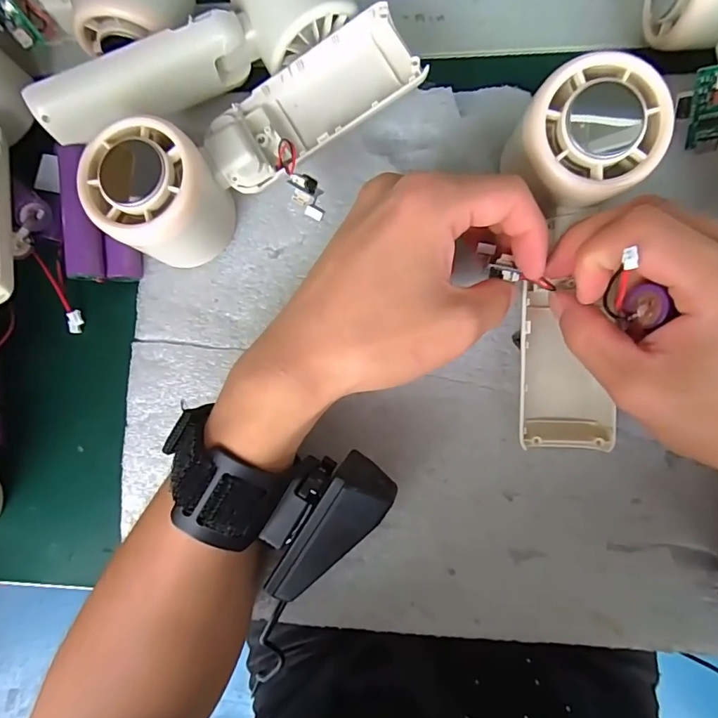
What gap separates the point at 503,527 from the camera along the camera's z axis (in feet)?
0.755

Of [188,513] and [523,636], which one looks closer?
[188,513]

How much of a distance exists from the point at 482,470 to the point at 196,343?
162 mm

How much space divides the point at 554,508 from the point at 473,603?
6.0 centimetres

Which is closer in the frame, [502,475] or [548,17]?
[502,475]

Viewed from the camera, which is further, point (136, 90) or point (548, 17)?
point (548, 17)

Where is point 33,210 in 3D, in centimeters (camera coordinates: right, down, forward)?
(-17.5, -8.0, 25.0)

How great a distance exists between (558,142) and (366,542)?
19.9cm

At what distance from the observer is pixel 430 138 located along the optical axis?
0.252 m

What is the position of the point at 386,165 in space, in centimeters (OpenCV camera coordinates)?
(1.4, -10.4, 25.5)

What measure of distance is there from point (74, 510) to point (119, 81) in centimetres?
22.8

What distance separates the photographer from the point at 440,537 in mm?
231

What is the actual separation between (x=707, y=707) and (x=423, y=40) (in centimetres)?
123.4

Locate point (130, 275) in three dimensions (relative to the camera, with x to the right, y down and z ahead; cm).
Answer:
(-12.5, -4.6, 25.5)

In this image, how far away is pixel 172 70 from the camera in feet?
0.751

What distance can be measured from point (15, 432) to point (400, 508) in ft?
0.724

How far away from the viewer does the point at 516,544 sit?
22.9cm

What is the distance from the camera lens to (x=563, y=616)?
222mm

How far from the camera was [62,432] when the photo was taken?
265mm

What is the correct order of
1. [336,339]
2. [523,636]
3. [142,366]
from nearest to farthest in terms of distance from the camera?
[336,339]
[523,636]
[142,366]

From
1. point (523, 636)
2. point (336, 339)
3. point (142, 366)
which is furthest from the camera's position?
point (142, 366)

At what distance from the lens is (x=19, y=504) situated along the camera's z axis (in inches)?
10.13

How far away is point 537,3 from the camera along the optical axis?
266 mm
